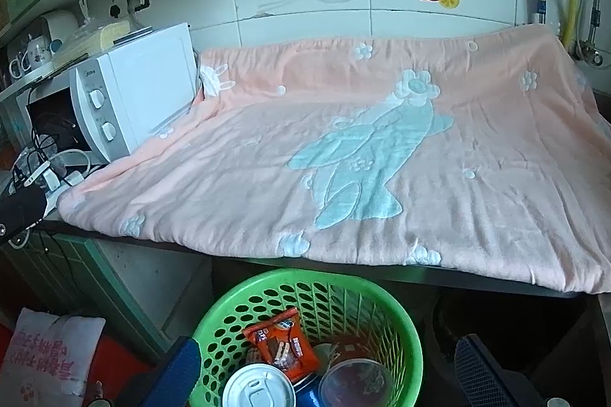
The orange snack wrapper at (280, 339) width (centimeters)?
6.8 centimeters

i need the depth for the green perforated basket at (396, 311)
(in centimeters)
38.6 centimeters

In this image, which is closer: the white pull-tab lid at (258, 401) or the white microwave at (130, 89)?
the white pull-tab lid

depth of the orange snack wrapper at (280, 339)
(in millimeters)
427 millimeters

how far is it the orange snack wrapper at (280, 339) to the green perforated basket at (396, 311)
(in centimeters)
15.6 centimeters

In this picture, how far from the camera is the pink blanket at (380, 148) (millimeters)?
544 millimeters

